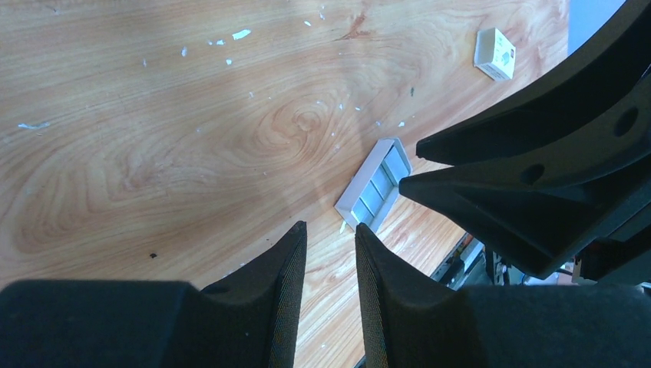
1. Which is the closer of the two, the point at 371,144 or the point at 104,50?
the point at 104,50
2. In three-dimensional space, how far apart are the point at 345,264 and the point at 503,154?
around 0.108 meters
3. What distance is the point at 122,190 from the camera at?
around 0.114 meters
4. between the point at 345,264 and the point at 593,268 which is further from camera
the point at 345,264
